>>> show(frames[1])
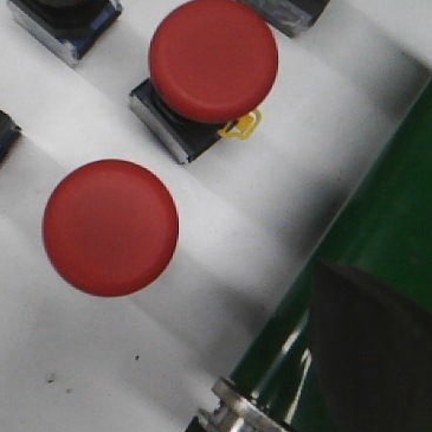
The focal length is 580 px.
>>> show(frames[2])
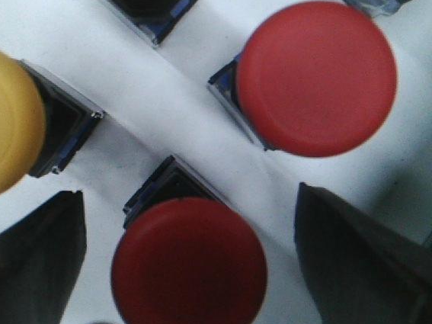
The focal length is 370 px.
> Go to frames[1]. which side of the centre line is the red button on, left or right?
left
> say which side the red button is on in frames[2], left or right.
right
